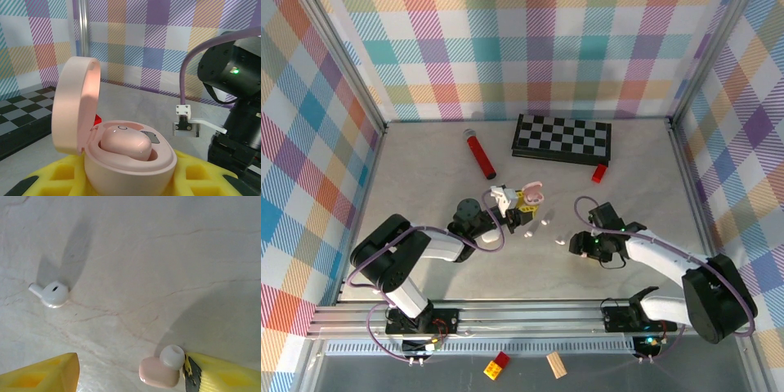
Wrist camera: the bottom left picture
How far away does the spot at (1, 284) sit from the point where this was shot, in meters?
0.139 meters.
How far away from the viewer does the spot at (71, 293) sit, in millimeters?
113 millimeters.
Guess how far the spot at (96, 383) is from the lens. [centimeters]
12.7 centimeters.
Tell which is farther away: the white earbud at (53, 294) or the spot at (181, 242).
The white earbud at (53, 294).
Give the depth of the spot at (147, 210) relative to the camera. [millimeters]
81 millimeters.
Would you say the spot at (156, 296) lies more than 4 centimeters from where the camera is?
Yep.
